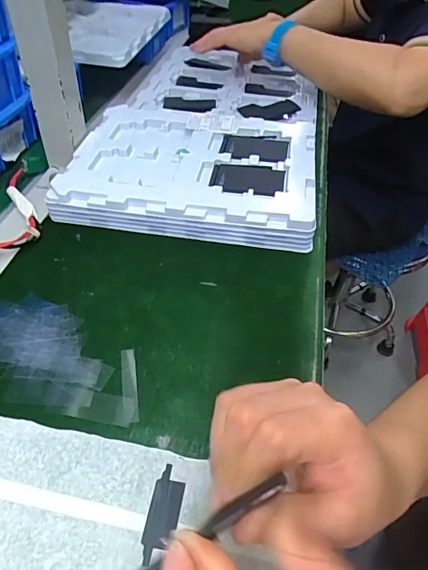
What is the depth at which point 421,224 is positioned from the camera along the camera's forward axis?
35.92 inches

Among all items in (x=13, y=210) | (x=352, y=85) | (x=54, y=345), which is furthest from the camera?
(x=352, y=85)

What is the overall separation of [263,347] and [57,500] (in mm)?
184

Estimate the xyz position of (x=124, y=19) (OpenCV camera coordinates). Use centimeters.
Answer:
(-15.5, -46.1, 73.8)

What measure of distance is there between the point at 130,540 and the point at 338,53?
600 millimetres

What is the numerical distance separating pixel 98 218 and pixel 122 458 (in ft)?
0.823

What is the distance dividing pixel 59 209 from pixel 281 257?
0.235m

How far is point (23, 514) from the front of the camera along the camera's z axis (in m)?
0.259

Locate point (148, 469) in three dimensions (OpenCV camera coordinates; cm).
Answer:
(-4.3, 12.2, 28.0)

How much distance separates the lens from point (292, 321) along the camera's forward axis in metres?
0.371

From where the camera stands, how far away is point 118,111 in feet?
1.819

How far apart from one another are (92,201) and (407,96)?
445 millimetres

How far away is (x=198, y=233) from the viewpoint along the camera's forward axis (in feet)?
1.438

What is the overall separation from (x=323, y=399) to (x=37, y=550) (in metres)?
0.189

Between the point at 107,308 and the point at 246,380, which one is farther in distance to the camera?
the point at 107,308

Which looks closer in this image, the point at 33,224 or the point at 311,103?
the point at 33,224

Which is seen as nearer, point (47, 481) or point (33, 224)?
point (47, 481)

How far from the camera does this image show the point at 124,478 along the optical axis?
0.906ft

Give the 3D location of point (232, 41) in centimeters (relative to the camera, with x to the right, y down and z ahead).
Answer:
(3.1, -40.8, 71.2)

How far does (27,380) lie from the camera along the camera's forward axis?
12.73 inches

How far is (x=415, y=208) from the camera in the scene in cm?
87.7

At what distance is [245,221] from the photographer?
0.420 m

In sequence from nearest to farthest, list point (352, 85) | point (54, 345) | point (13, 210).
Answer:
point (54, 345) < point (13, 210) < point (352, 85)
